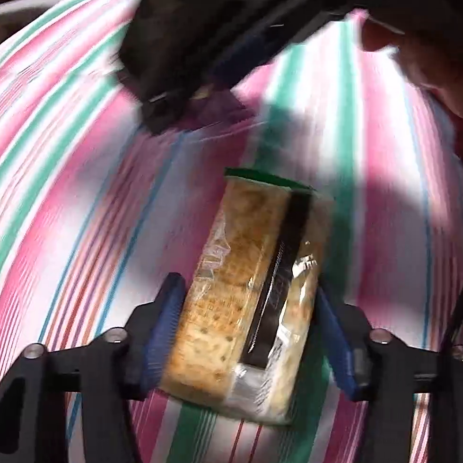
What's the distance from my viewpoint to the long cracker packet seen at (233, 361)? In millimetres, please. 92 millimetres
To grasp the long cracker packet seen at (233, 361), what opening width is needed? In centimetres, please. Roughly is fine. 5 centimetres
